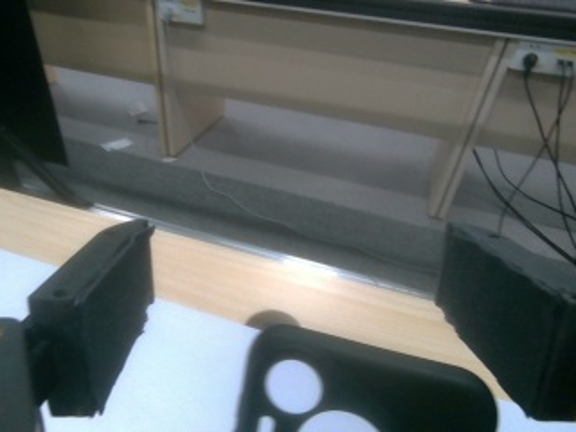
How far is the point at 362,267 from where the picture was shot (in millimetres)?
1352

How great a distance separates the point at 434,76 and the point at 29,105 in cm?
135.0

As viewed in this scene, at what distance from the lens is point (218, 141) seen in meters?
1.986

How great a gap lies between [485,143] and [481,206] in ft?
1.332

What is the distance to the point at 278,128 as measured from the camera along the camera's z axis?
2.181m

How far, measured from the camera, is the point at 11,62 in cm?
114.7

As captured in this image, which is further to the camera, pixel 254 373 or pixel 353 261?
pixel 353 261

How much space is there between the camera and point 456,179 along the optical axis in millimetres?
1509

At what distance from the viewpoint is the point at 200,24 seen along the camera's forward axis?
141.4 cm

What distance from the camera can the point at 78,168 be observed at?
5.451 feet

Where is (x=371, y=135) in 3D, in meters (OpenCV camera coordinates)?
(0.457, -0.442, 2.198)

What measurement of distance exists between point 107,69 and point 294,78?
2.684 feet

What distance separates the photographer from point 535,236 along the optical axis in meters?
1.580

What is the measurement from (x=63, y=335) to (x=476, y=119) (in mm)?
1492

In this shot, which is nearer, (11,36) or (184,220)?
(11,36)

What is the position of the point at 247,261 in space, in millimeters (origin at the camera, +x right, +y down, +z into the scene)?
(-40, 45, 381)

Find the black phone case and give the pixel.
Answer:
(369, 382)

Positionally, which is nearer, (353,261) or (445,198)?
(353,261)
